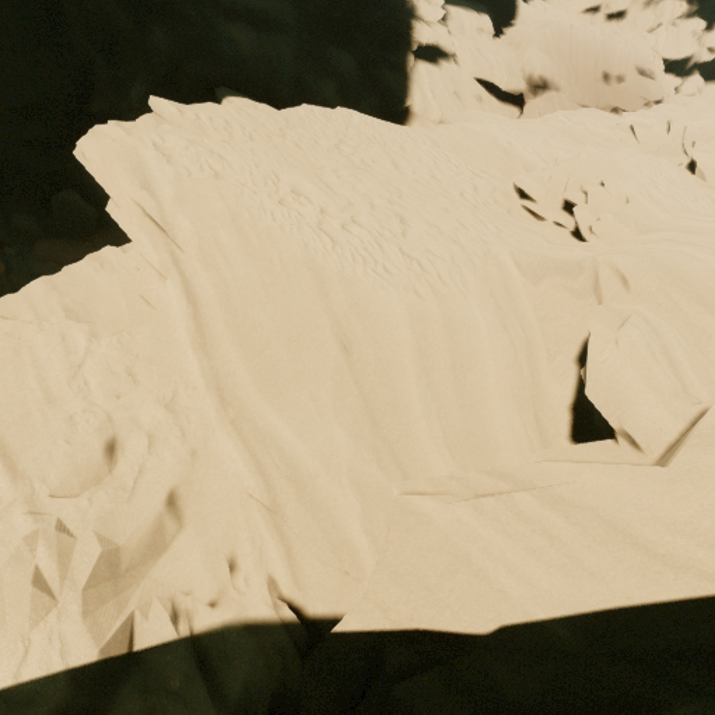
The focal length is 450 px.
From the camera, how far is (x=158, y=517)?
19.1ft

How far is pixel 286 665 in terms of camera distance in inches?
227

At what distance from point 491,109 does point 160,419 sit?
2670cm

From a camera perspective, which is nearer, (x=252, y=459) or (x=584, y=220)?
(x=252, y=459)

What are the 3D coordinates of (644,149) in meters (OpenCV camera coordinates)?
(10.89, -7.94, 16.66)

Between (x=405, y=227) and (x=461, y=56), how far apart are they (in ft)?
71.7

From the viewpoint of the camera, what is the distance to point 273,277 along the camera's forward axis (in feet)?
23.7

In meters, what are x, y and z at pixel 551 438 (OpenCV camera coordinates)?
(3.69, 1.52, 8.54)

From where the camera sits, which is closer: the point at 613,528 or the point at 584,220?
the point at 613,528

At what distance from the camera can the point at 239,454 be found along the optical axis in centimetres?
657

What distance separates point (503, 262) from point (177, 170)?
650 centimetres

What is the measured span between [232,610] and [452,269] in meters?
6.58

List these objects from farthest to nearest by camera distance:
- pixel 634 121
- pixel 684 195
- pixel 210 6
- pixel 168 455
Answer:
pixel 634 121 → pixel 210 6 → pixel 684 195 → pixel 168 455

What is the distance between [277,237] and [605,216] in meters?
8.26

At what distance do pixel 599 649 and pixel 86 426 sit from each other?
6.12m

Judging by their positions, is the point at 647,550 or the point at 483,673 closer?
the point at 483,673

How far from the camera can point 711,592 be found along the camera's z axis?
4.14 m

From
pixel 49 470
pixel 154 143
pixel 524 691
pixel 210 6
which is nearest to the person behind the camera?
pixel 524 691

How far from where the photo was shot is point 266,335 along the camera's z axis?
275 inches

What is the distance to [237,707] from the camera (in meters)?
5.33

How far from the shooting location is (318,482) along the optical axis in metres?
6.67

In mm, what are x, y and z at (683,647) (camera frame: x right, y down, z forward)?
(2742, 2428, 3847)

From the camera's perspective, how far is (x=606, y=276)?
26.1 feet
